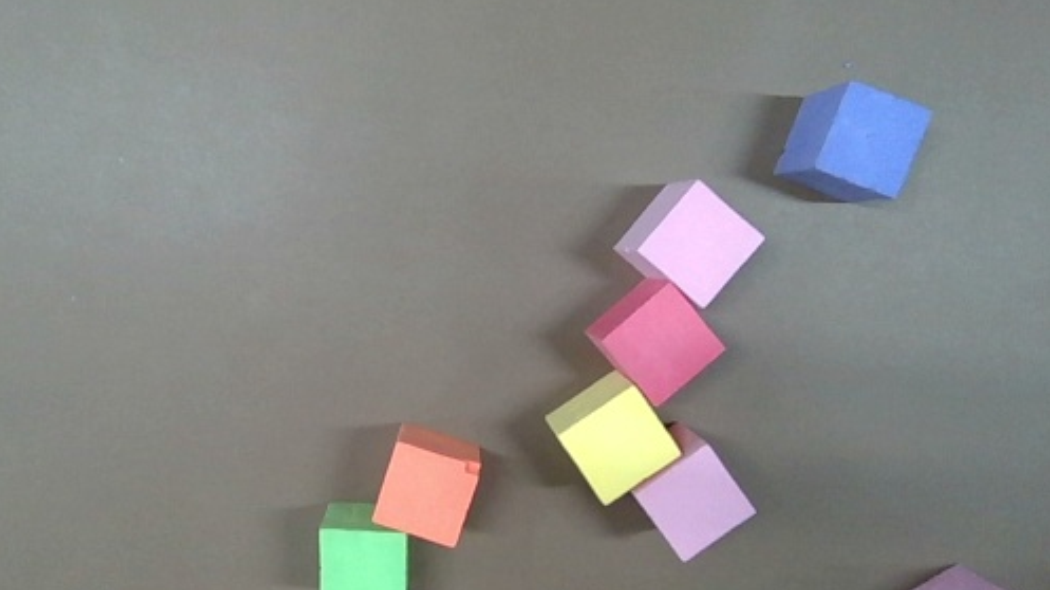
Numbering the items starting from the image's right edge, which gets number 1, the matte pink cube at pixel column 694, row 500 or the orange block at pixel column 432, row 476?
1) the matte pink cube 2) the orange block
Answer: 1) the matte pink cube
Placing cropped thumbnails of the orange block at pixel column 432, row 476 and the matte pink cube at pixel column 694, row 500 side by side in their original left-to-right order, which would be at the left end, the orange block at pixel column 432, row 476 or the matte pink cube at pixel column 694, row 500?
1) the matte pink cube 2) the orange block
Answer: 2) the orange block
